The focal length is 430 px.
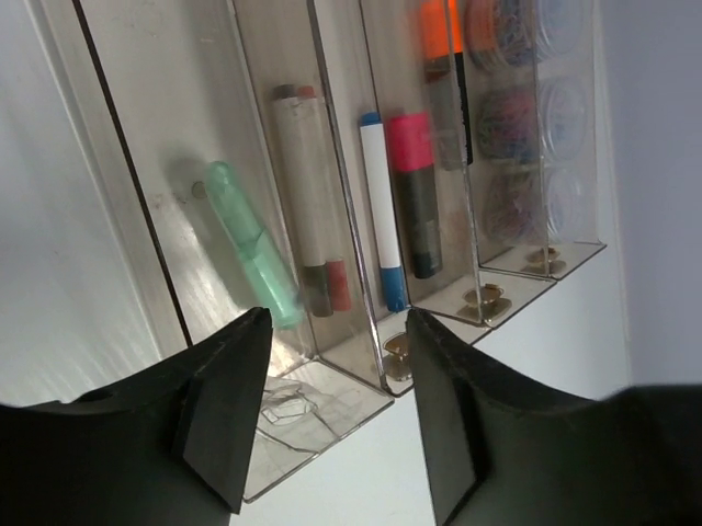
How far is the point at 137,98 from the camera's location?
17.3 centimetres

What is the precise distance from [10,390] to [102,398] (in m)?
0.12

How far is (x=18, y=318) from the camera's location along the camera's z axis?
157 mm

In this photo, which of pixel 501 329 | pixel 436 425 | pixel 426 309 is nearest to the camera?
pixel 436 425

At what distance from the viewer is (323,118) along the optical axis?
22.0 centimetres

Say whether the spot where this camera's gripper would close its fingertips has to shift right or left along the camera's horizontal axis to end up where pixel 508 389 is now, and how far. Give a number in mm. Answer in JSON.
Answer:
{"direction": "right", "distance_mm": 34}

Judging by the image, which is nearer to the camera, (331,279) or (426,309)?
(331,279)

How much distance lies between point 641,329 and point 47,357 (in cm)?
67.4

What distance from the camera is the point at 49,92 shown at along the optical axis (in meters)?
0.16

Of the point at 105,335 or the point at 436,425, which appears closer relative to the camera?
the point at 436,425

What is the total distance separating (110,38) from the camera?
0.17m

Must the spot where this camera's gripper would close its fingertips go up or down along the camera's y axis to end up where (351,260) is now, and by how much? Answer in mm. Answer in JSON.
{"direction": "up", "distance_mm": 21}

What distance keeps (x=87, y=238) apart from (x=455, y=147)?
0.729 feet

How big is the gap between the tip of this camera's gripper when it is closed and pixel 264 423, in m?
0.08

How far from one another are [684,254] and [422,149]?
0.43 m

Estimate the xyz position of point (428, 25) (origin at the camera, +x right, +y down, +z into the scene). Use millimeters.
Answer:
(45, -148, 259)

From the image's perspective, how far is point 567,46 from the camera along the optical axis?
0.928ft

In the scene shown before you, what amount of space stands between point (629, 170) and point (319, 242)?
449 millimetres

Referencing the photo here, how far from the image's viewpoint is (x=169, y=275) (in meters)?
0.19

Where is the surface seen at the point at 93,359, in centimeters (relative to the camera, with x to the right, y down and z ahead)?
(-10.7, 3.7, 17.5)

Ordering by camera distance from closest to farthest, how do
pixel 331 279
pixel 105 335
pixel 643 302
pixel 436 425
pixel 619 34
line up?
pixel 436 425 < pixel 105 335 < pixel 331 279 < pixel 619 34 < pixel 643 302

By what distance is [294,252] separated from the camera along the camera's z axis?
0.745 feet

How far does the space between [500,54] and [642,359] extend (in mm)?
538

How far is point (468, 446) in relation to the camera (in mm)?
71

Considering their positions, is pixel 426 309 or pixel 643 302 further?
pixel 643 302

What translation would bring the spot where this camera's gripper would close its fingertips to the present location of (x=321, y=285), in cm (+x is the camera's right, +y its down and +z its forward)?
(-1.2, -0.7, 8.3)

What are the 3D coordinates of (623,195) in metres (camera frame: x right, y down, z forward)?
(0.328, -0.090, 0.518)
